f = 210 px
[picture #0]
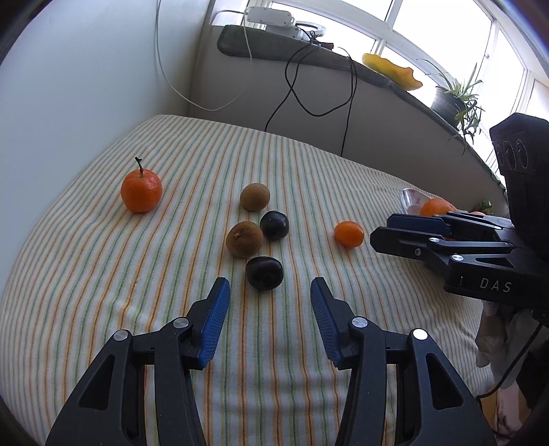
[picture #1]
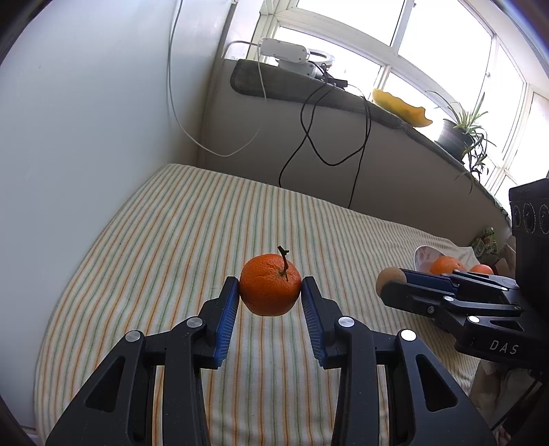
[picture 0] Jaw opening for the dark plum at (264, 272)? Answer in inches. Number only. 1.0
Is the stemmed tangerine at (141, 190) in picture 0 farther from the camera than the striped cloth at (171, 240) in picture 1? No.
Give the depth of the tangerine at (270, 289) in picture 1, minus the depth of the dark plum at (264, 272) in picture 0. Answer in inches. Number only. -0.8
